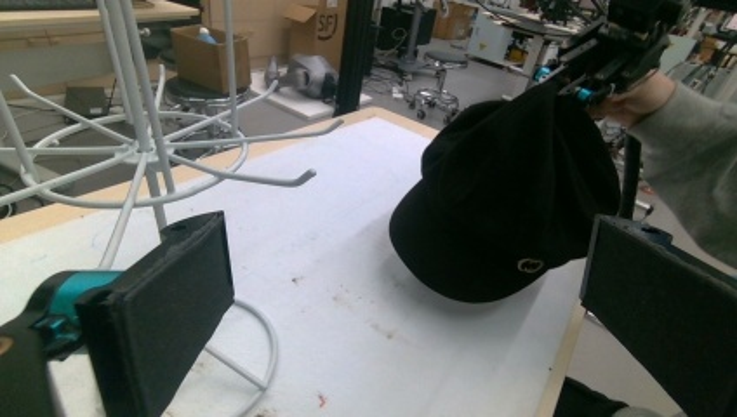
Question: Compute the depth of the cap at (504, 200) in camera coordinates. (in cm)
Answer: 34.1 cm.

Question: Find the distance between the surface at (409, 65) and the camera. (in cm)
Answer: 339.9 cm.

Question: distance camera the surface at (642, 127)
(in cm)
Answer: 42.8 cm.

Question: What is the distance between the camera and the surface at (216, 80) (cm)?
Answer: 127.7 cm.

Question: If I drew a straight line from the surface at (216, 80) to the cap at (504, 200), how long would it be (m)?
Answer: 1.210 m.

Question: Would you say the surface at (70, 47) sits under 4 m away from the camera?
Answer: Yes.

